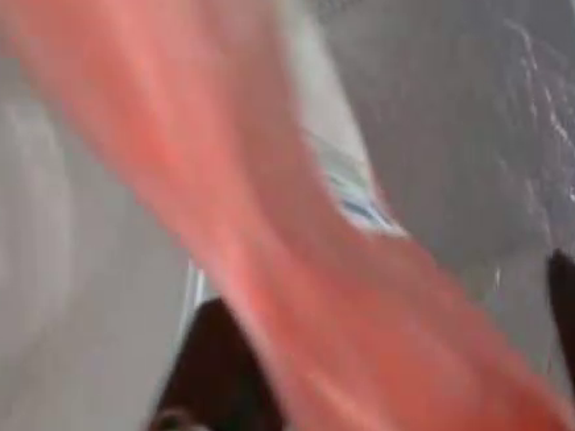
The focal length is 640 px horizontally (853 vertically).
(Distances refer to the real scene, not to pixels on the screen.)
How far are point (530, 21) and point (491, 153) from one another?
45mm

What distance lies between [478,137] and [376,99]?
49mm

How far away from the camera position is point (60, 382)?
0.304 metres

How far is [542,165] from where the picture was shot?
0.241m

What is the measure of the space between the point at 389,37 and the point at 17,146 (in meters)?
0.172

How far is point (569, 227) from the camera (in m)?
0.233

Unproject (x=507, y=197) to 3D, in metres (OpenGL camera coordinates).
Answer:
(0.091, 0.006, -0.254)

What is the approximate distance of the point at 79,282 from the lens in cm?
31.6

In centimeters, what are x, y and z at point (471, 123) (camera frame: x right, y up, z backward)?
(7.6, 2.9, -25.7)

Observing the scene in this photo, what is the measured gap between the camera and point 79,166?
32.5 cm

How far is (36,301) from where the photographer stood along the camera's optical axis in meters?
0.313

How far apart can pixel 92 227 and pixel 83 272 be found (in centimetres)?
1.7

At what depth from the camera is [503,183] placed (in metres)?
0.255

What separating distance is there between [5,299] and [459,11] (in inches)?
8.76

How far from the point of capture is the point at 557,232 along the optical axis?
0.238 metres

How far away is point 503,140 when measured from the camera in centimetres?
25.0

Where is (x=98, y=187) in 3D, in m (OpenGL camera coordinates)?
(-0.089, 0.009, -0.325)
